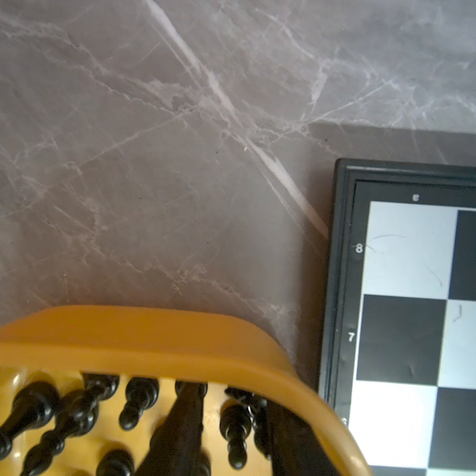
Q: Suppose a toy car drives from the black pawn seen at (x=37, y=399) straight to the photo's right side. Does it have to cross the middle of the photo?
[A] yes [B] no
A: A
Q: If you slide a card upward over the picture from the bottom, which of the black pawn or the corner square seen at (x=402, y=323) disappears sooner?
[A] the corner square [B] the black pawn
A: B
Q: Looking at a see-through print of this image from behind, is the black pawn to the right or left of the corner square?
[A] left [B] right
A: B
